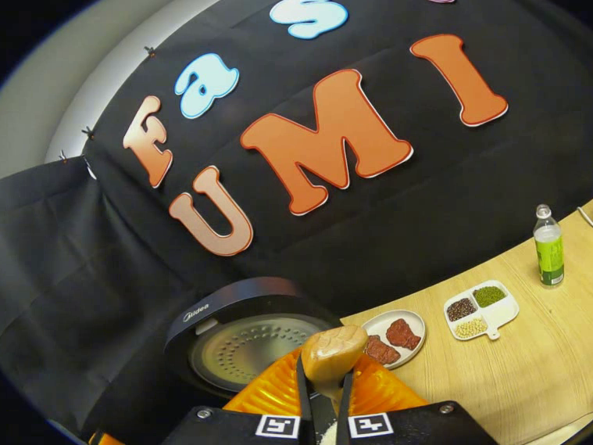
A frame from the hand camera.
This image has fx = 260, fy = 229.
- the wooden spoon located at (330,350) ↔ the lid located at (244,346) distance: 8.2 inches
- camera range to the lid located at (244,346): 10.4 inches
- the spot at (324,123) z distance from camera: 23.3 inches
